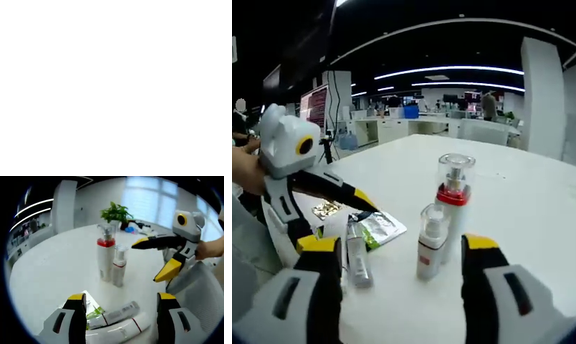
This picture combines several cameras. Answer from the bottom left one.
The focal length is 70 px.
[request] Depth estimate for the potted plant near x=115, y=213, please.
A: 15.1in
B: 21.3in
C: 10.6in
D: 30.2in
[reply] D
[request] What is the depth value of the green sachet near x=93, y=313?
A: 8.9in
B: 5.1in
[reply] B
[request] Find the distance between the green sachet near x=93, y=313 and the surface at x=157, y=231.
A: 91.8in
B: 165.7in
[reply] A
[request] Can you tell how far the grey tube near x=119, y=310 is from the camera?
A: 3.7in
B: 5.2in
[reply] B
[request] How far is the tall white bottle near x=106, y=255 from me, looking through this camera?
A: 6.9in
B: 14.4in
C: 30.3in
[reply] A
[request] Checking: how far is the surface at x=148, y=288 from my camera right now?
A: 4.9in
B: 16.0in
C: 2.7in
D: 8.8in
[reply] D
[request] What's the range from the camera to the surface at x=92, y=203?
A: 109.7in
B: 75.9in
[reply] B
